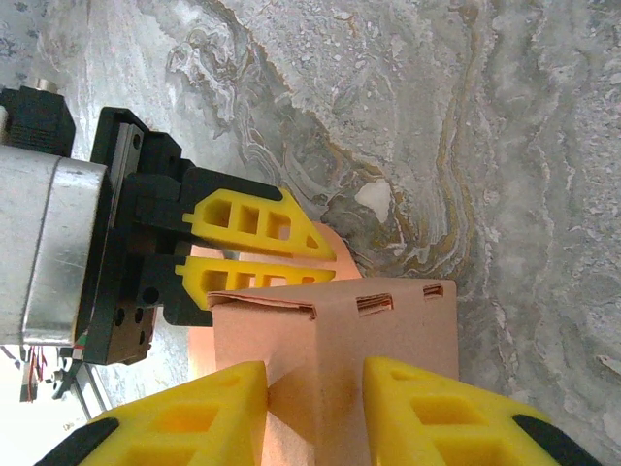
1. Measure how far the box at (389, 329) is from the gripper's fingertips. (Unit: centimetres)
3.0
